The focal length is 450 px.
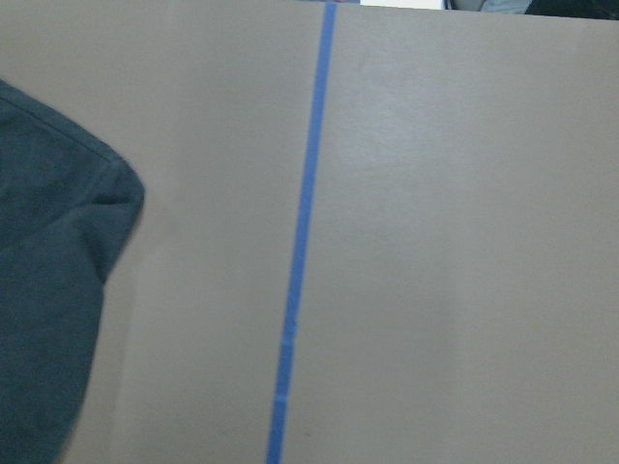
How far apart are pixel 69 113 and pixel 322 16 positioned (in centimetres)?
22.5

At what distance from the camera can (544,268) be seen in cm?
32.6

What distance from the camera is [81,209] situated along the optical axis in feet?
1.106

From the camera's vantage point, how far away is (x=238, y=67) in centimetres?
37.0

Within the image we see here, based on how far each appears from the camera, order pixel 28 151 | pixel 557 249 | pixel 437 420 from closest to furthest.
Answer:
pixel 437 420 < pixel 557 249 < pixel 28 151

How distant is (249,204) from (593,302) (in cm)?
26.0

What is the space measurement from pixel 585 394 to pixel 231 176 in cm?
29.6

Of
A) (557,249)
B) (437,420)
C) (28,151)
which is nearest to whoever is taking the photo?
(437,420)

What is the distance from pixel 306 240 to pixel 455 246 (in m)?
0.110

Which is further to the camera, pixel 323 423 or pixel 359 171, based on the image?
pixel 359 171

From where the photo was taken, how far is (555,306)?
319 mm

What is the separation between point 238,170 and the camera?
348 millimetres

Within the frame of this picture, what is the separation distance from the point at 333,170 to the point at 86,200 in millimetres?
189

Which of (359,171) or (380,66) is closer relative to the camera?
(359,171)

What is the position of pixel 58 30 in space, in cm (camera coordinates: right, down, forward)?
(-21.6, -17.1, 38.1)

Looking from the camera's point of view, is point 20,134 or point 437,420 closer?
point 437,420

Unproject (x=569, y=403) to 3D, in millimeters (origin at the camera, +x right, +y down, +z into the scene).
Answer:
(176, 118, 303)

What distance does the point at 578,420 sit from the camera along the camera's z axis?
30.0 cm

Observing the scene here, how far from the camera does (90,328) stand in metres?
0.317

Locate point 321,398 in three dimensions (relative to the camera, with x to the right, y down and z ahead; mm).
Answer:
(7, 115, 306)

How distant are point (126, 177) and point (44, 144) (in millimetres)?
75

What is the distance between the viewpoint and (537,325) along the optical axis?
12.44 inches

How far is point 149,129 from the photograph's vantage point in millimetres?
358
